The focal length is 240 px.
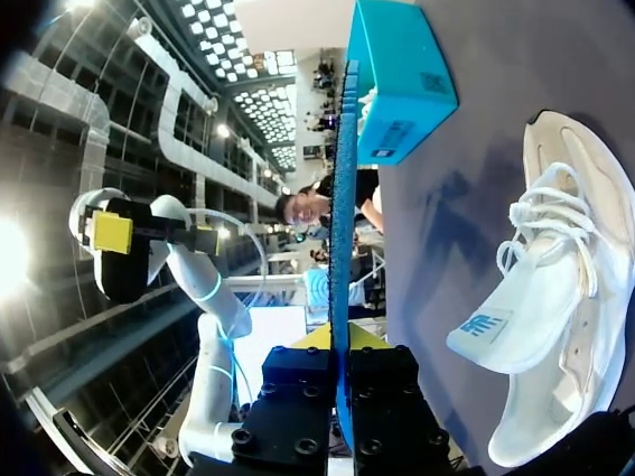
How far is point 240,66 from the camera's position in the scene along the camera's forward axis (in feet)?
19.145

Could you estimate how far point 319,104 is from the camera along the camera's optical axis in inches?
273.81

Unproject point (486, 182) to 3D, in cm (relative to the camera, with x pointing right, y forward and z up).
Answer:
(23.3, 26.0, 7.9)

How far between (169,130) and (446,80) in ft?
22.206

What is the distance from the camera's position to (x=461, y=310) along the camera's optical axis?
0.341 m

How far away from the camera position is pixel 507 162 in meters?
0.208

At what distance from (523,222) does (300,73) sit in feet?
26.801

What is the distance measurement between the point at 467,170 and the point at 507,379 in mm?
319

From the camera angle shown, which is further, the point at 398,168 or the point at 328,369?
the point at 398,168

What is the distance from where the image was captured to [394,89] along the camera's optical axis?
285 millimetres

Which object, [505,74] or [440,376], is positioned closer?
[505,74]

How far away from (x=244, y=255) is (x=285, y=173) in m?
3.361

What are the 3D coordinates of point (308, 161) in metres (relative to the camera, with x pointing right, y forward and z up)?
(-0.342, 7.874, 2.630)

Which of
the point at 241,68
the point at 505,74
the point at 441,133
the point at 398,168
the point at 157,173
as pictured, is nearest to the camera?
the point at 505,74

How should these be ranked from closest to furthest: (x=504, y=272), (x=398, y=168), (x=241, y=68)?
(x=504, y=272), (x=398, y=168), (x=241, y=68)

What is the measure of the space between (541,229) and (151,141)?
669.6cm

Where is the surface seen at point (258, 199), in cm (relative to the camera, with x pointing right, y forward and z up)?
(-223.0, 854.4, 140.9)

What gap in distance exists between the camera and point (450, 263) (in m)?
0.382

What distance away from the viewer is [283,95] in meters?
6.987

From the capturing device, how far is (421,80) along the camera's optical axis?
0.284 m

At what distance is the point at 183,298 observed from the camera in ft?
19.809

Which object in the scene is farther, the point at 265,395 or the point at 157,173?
the point at 157,173

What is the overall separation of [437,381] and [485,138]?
19.70 inches
